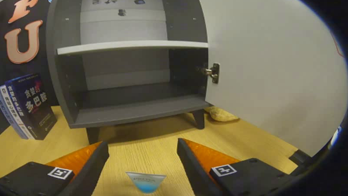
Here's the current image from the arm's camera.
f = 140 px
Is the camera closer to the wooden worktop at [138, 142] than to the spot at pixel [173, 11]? Yes.
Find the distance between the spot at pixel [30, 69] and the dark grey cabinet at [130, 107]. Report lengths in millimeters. 566
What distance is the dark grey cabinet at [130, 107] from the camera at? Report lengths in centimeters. 35.9
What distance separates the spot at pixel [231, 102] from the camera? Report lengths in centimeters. 33.2
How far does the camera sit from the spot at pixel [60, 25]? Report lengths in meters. 0.210
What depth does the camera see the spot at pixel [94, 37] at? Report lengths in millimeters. 451
